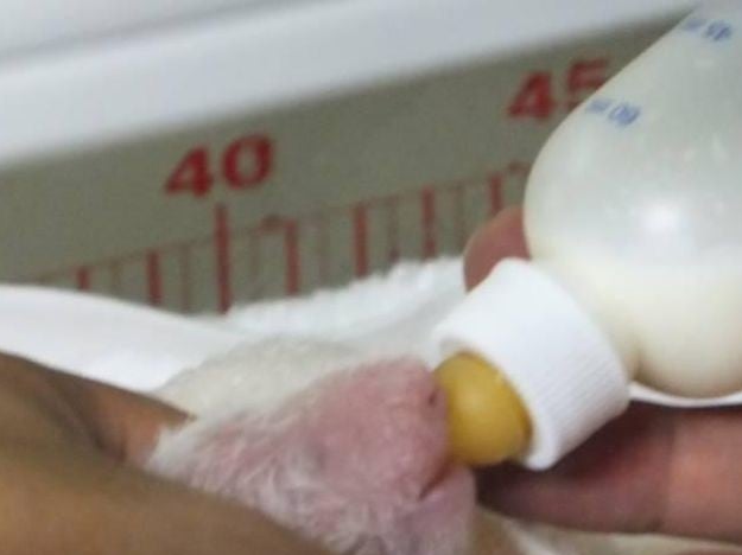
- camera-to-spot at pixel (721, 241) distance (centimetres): 38.6
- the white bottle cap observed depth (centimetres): 38.8
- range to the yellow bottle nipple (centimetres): 39.3
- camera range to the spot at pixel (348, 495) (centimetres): 39.1
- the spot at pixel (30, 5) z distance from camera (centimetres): 44.7
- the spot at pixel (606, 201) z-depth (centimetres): 39.2
